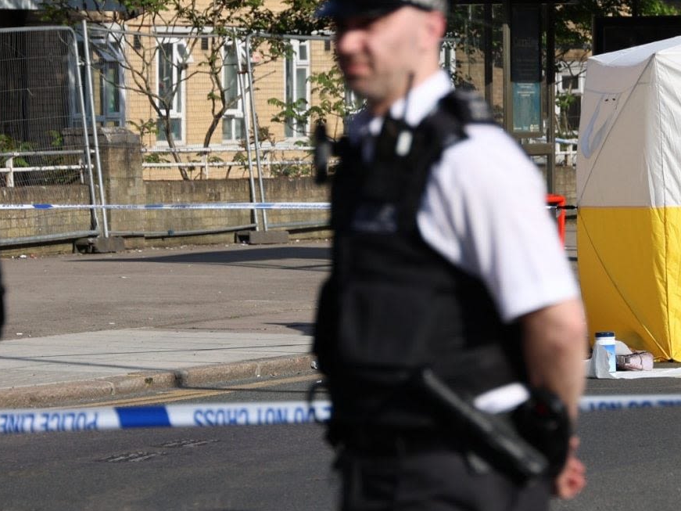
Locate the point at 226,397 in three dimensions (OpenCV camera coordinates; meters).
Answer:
(-0.63, 0.79, 13.50)

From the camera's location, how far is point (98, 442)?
11776 mm

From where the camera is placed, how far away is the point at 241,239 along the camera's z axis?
2871 centimetres

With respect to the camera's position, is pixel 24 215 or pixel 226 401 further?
pixel 24 215

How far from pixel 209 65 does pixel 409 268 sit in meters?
25.5

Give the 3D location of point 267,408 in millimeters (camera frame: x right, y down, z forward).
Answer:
(-234, 491, 7791)

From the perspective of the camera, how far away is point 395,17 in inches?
164

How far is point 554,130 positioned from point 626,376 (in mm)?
5802

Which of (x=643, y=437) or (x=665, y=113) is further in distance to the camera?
(x=665, y=113)

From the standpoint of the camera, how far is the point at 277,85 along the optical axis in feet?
99.3

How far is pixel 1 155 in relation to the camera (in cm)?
2676

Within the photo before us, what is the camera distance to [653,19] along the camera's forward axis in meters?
19.8

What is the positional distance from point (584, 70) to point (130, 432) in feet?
16.3

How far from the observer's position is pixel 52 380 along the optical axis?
44.7 ft

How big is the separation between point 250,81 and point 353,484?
25890 millimetres

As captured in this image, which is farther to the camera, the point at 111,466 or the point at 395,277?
the point at 111,466

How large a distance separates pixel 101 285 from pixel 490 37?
4168 mm

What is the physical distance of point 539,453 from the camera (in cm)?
405

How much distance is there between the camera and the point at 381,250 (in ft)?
13.3

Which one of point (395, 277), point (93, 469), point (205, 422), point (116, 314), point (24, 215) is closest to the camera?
point (395, 277)

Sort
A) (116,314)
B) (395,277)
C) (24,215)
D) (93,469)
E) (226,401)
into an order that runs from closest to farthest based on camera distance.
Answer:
(395,277), (93,469), (226,401), (116,314), (24,215)

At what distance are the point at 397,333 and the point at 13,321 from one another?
14037 mm

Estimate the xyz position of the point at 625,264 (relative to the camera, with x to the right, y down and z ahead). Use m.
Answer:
(1.78, 0.05, 15.04)
